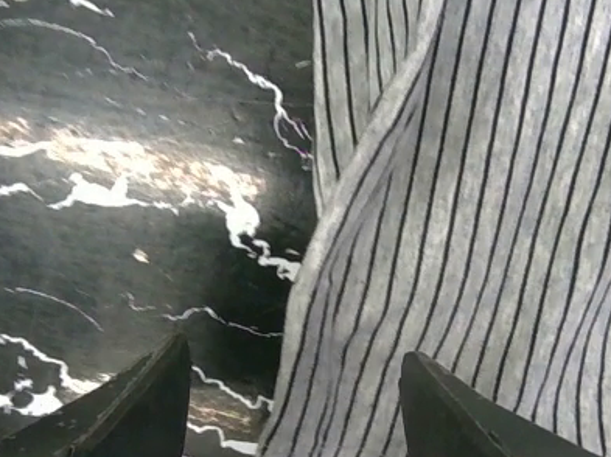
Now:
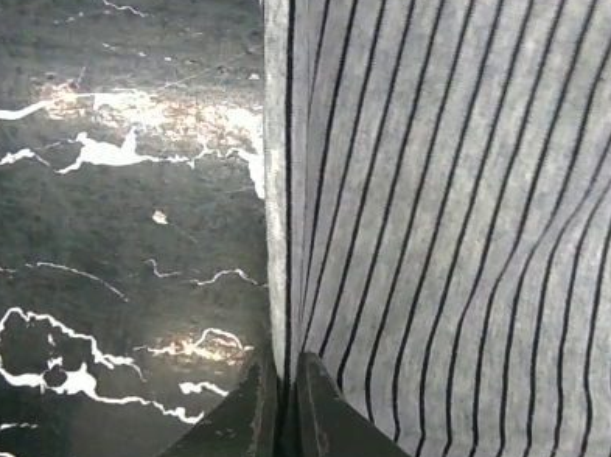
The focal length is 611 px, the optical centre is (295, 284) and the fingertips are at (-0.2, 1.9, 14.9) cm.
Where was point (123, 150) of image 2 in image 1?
[113, 192]
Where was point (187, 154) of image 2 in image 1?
[171, 201]
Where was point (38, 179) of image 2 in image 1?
[29, 211]
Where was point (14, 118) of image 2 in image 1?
[15, 155]
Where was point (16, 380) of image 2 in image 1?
out of view
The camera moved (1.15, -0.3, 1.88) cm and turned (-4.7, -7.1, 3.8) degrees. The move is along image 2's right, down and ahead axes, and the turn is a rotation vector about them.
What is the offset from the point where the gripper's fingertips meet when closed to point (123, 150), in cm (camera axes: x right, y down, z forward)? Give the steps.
Same point in image 1: (113, 192)
Lens distortion: small
With the camera's turn undone = (113, 192) rotated by (4.7, 7.1, -3.8) degrees = (184, 153)
Disparity in x = 184 - 123 = 61 px
Pixels from centre = 184 - 295 = -111 px
Depth = (focal length × move right - pixels from centre × move ahead) / disparity = (611 × 1.15 - (-111) × 1.88) / 61 = (702.65 - (-208.68)) / 61 = 911.33 / 61 = 14.9 cm
Right of the camera = (x - centre x) × depth / focal length = (123 - 295) × 14.9 / 611 = -4.2 cm
Down from the camera = (y - centre y) × depth / focal length = (150 - 284) × 14.9 / 611 = -3.3 cm
Offset = (right, down, depth) - fingertips = (-4.2, -3.3, 14.9) - (-0.2, 1.9, 14.9) = (-4.0, -5.2, 0.0) cm
Between the fingers? no
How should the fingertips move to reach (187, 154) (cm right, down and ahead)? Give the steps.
Same point in image 1: (171, 201)
Lens distortion: small
With the camera's turn undone = (171, 201) rotated by (4.7, 7.1, -3.8) degrees = (240, 157)
Disparity in x = 240 - 187 = 53 px
Pixels from centre = 240 - 295 = -55 px
Depth = (focal length × move right - pixels from centre × move ahead) / disparity = (611 × 1.15 - (-55) × 1.88) / 53 = (702.65 - (-103.4)) / 53 = 806.05 / 53 = 15.2 cm
Right of the camera = (x - centre x) × depth / focal length = (187 - 295) × 15.2 / 611 = -2.7 cm
Down from the camera = (y - centre y) × depth / focal length = (154 - 284) × 15.2 / 611 = -3.2 cm
Offset = (right, down, depth) - fingertips = (-2.7, -3.2, 15.2) - (-0.2, 1.9, 14.9) = (-2.5, -5.1, 0.3) cm
Between the fingers? no
